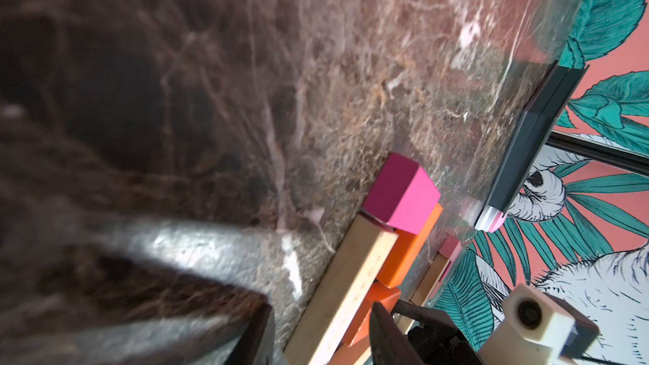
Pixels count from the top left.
What advance is still needed to bring the fingertips level with the red-orange block at (382, 294) (centimetres)?
Around 4.7 cm
I need the distance from the fingertips to the pink block at (402, 198). [centimetres]
Around 5.6 cm
How far is the red-orange block at (382, 294) laterally from where the fingertips are (centimetres)?
4.1 cm to the right
